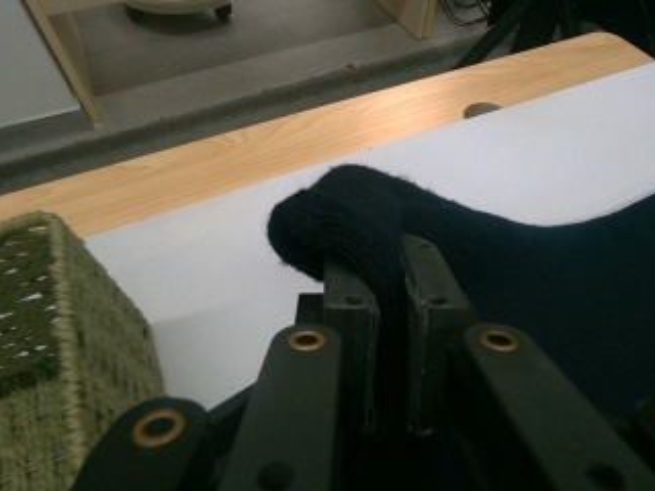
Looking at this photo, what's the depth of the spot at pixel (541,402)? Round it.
0.06 m.
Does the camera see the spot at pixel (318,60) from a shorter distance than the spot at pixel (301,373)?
No.
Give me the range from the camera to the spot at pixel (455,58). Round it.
1.57 m.
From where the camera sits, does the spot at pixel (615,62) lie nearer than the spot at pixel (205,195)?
No.
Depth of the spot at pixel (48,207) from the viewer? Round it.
0.39 m.
